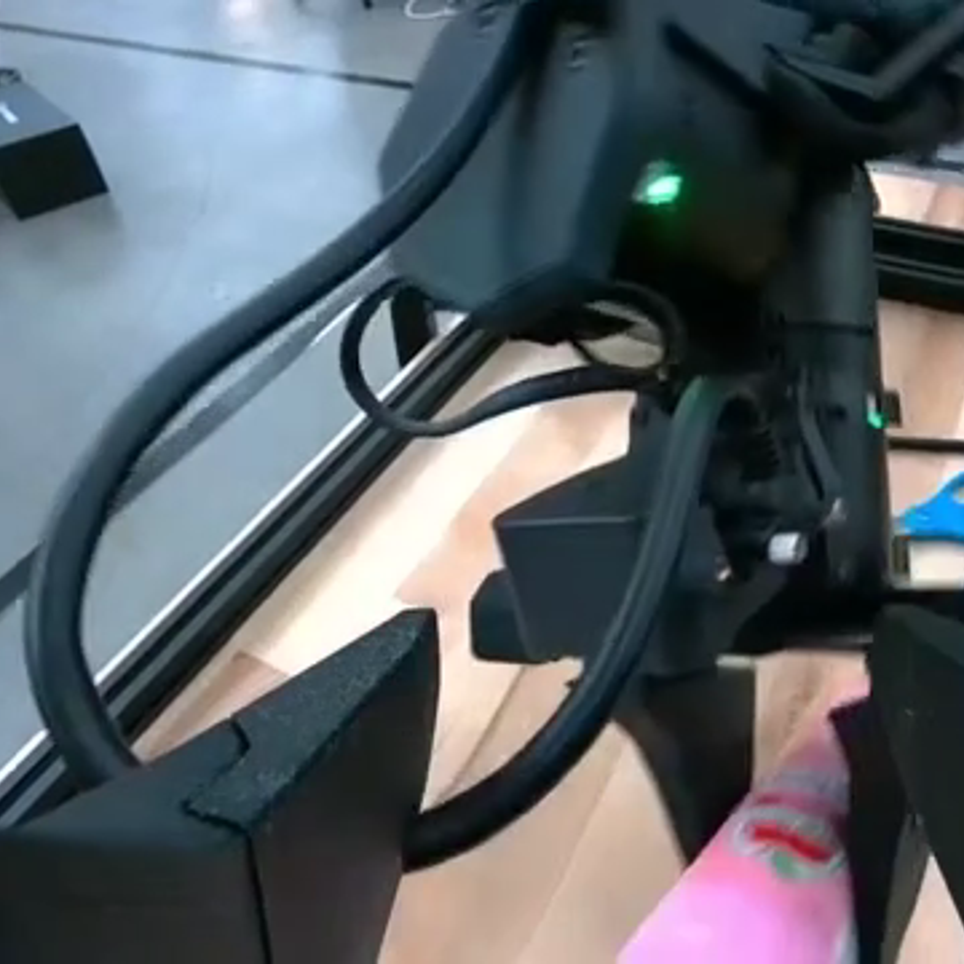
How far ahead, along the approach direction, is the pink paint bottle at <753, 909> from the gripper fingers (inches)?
1.4 in
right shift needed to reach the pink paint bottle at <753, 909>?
yes
